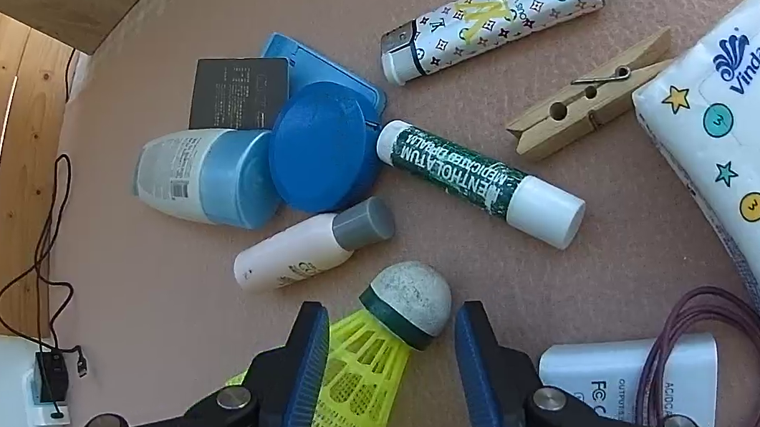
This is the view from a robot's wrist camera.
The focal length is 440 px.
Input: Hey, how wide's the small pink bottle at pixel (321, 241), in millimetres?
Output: 19
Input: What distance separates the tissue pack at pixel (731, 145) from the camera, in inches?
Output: 2.9
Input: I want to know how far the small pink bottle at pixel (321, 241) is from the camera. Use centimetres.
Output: 15.4
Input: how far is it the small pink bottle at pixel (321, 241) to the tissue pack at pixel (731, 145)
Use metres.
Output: 0.129
